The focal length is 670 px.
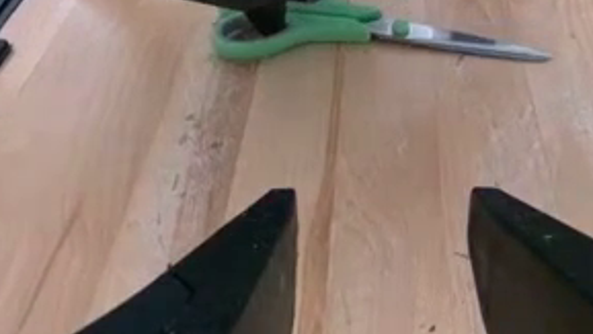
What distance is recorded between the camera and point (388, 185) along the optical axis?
0.963 ft

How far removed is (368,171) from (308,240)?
4.5 centimetres

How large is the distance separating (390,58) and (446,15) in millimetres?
52

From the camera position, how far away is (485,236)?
98mm

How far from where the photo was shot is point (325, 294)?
0.854 ft

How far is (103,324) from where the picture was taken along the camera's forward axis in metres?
0.065

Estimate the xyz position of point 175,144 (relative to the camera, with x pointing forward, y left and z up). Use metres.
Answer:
(0.333, 0.060, 0.012)

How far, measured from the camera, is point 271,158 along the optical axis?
0.316 m

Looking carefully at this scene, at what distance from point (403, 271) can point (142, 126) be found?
160 mm

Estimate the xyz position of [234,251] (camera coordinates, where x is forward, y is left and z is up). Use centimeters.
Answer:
(8.2, 0.7, -1.0)

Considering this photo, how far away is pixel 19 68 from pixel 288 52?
0.540 feet

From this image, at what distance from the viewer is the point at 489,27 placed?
0.362 m

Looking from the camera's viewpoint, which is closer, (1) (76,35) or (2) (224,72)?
(2) (224,72)

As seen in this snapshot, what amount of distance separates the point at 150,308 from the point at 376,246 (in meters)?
0.210

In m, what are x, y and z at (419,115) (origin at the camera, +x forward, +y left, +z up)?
(0.321, -0.060, 0.025)

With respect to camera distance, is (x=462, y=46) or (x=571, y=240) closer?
(x=571, y=240)

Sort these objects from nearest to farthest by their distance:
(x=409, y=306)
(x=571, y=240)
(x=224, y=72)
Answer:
(x=571, y=240) → (x=409, y=306) → (x=224, y=72)

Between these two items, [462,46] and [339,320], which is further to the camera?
[462,46]

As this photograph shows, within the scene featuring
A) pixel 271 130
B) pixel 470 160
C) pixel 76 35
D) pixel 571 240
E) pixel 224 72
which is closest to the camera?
pixel 571 240

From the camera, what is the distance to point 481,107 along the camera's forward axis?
320mm

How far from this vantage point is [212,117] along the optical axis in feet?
1.124

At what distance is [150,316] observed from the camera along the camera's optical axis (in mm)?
66

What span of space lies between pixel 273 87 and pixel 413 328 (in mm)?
158
